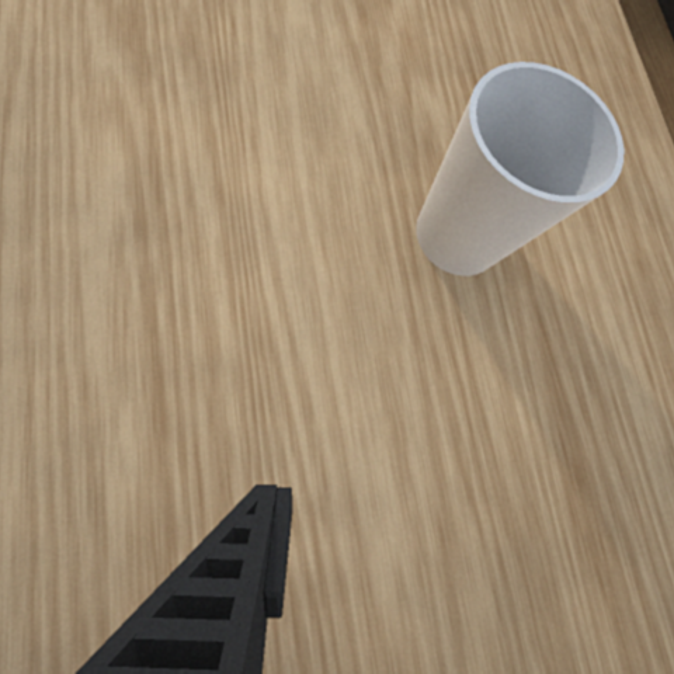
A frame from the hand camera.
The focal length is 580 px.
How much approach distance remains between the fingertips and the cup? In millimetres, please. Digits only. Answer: 245
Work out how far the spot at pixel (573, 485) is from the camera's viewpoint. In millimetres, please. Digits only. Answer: 303
